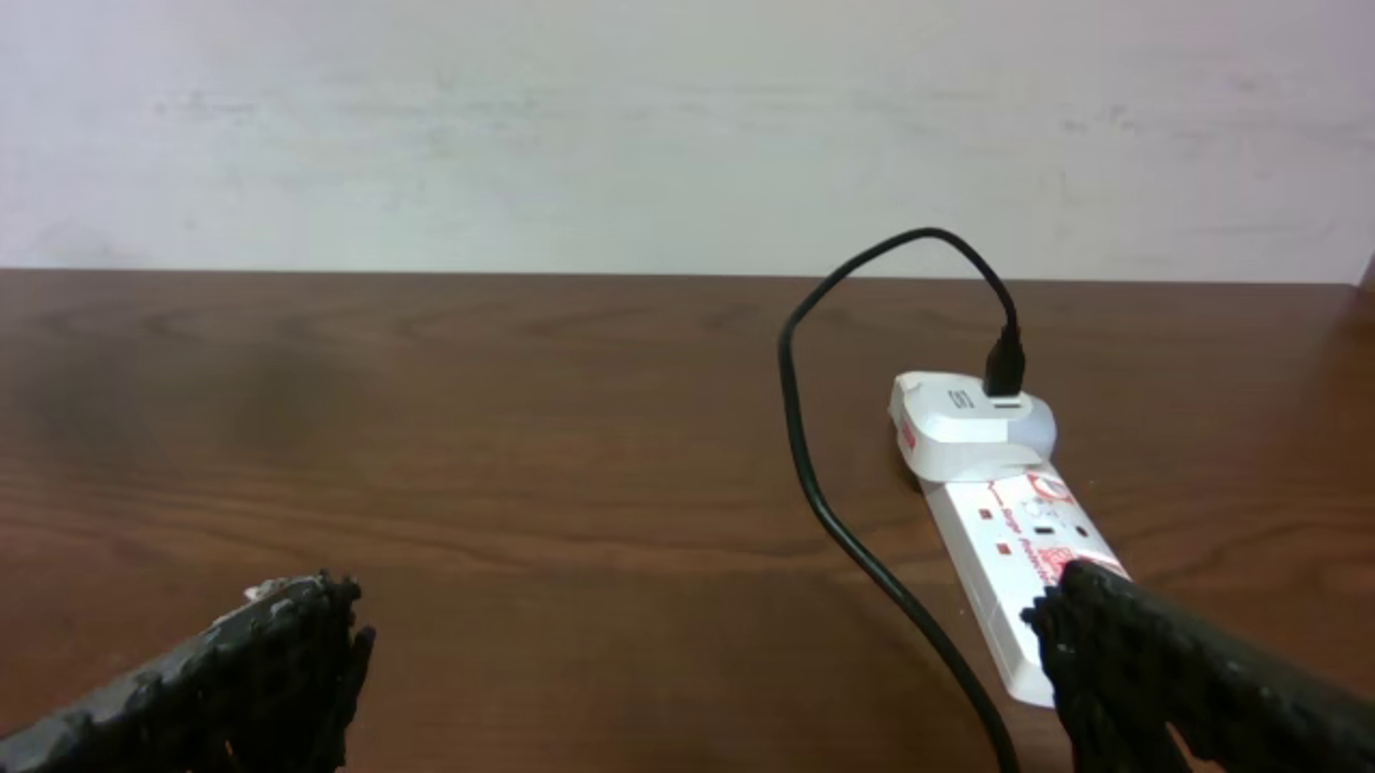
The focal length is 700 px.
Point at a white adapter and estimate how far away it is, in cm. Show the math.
Pixel: (976, 441)
Opposite edges: (950, 551), (1072, 498)
Apparent span = √((1072 − 950)² + (551 − 498)²) = 133 px
True span ≈ 6.6 cm
Depth = focal length × true span / apparent span = 700 × 6.6 / 133 = 34.7 cm
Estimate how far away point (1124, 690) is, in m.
0.08
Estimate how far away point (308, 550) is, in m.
0.34
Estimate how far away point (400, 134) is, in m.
0.57
